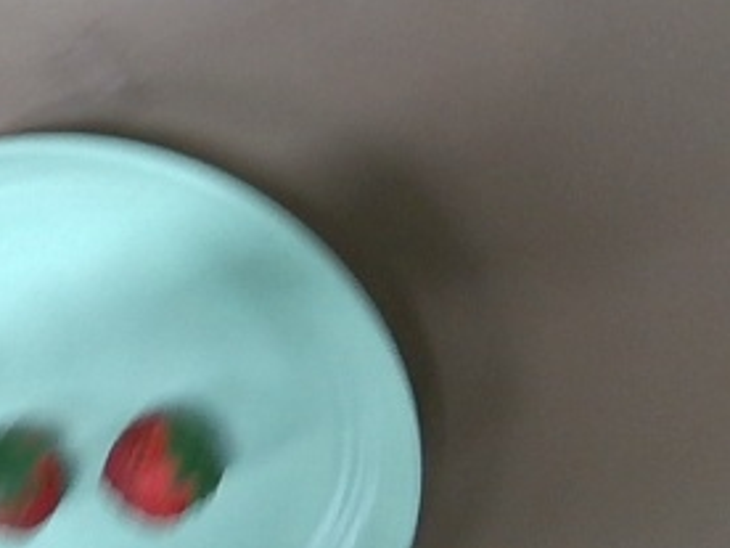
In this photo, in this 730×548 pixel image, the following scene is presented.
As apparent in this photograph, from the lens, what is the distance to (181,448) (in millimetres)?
298

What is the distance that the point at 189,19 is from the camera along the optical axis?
276 millimetres

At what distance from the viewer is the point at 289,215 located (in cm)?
29.6

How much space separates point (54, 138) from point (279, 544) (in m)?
0.146

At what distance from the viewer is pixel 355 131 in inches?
11.34

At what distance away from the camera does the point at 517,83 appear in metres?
0.285

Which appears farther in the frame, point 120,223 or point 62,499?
point 62,499

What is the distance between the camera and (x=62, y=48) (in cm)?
27.7

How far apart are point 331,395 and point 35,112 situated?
0.119 metres

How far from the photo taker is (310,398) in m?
0.308

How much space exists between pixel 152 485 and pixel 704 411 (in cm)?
16.4

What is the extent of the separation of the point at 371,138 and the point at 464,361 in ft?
0.240

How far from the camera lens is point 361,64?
0.281 metres

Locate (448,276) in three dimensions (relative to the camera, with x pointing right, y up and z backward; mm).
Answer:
(23, 0, -304)

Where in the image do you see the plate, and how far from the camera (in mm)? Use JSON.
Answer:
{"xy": [284, 321], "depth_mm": 300}

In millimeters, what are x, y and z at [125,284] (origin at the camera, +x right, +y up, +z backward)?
(-71, -3, -297)

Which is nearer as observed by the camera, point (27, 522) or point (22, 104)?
point (22, 104)
